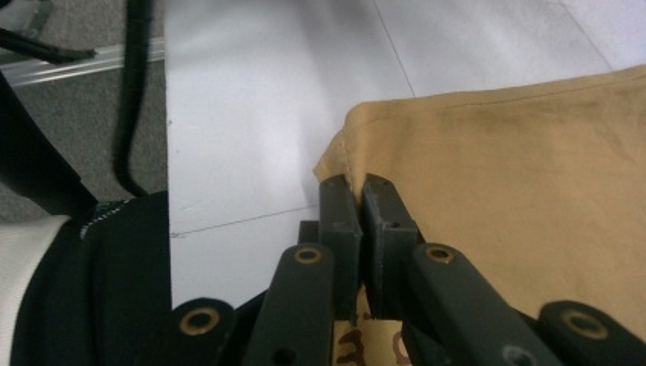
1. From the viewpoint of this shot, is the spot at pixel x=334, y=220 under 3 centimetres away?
No
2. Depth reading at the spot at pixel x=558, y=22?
Maybe 16.2 centimetres.
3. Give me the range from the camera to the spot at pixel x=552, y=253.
9.4 centimetres.
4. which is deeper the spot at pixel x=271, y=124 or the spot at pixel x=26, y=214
The spot at pixel x=26, y=214, I'd say.
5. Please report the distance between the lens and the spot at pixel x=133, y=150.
84.9 centimetres or so.
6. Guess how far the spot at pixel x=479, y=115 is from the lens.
Somewhere near 12.3 centimetres.
